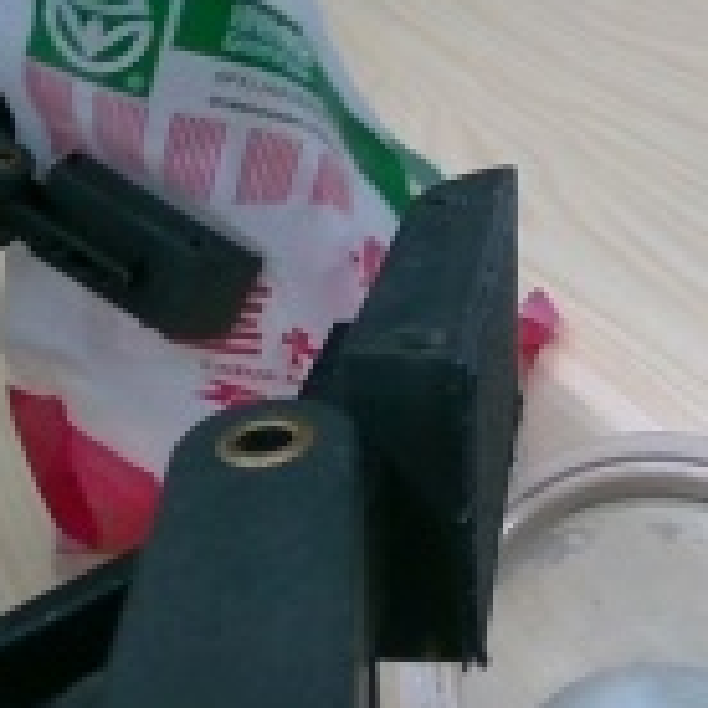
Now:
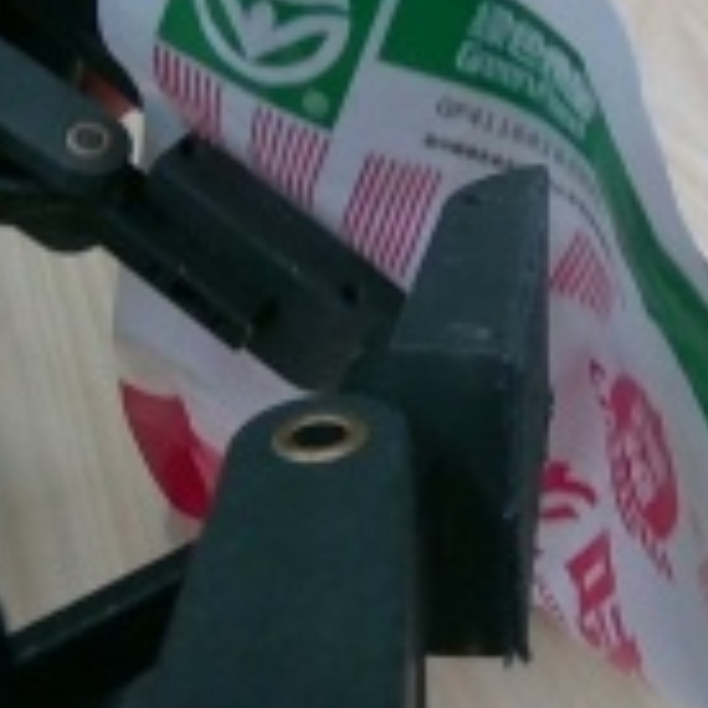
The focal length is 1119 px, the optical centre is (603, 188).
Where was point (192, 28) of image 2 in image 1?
[48, 44]
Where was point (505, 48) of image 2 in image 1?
[254, 32]
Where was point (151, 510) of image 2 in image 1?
[38, 558]
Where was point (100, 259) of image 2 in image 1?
out of view
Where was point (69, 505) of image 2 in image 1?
out of view
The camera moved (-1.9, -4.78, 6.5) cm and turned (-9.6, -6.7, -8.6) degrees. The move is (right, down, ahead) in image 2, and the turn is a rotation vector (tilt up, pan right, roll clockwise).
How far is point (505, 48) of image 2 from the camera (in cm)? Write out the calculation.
Same point in image 1: (254, 32)
Lens distortion: small
Corrected for the turn = (254, 32) rotated by (9.6, 6.7, 8.6) degrees = (423, -200)
Disparity in y = -200 − 48 = -248 px
Pixels from centre = -200 − 188 = -388 px
Depth = (focal length × move down − pixels from centre × move ahead) / disparity = (1119 × (-4.78) − (-388) × 6.5) / (-248) = (-5348.82 − (-2522)) / (-248) = -2826.82 / (-248) = 11.4 cm
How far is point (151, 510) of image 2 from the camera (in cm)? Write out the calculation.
Same point in image 1: (38, 558)
Lens distortion: small
Corrected for the turn = (38, 558) rotated by (9.6, 6.7, 8.6) degrees = (178, 276)
Disparity in y = 276 − 510 = -234 px
Pixels from centre = 276 − 188 = 88 px
Depth = (focal length × move down − pixels from centre × move ahead) / disparity = (1119 × (-4.78) − 88 × 6.5) / (-234) = (-5348.82 − 572) / (-234) = -5920.82 / (-234) = 25.3 cm
